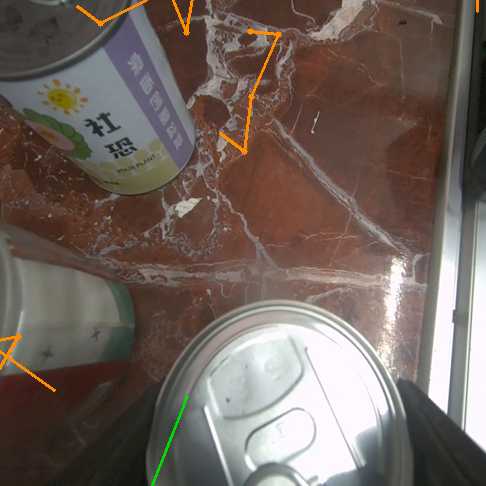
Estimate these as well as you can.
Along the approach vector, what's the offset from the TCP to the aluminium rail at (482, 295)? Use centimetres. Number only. 6.0
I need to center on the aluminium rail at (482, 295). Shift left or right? right
